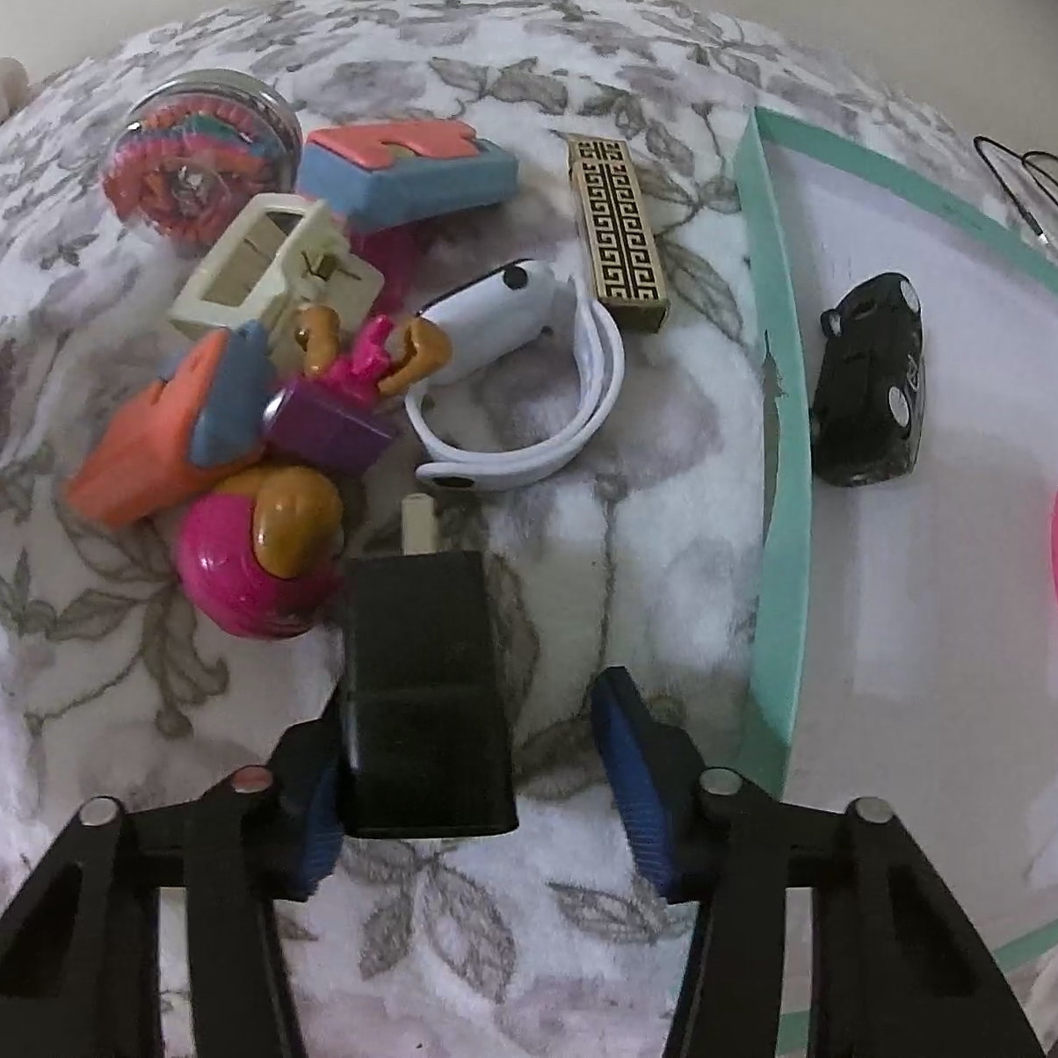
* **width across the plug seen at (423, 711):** 28 mm.
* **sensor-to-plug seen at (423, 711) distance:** 90 mm.
